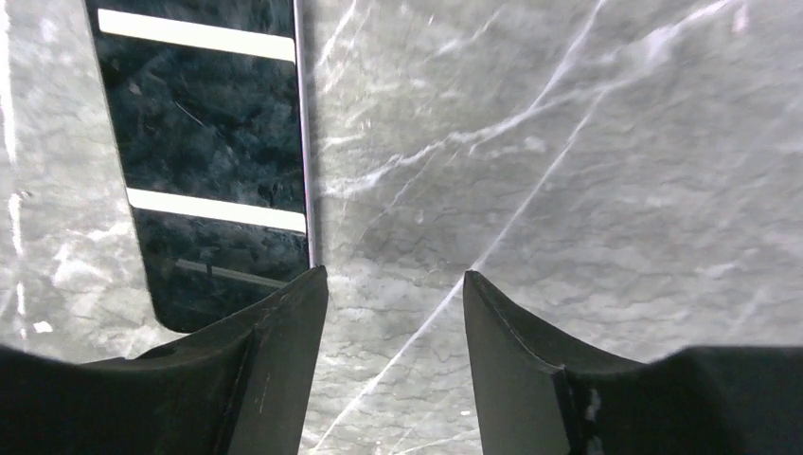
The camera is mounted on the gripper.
- TCP to the phone at pixel [202, 62] along tool axis: 5.9 centimetres
- the phone at pixel [202, 62] horizontal offset from tool tip: 7.0 centimetres to the left
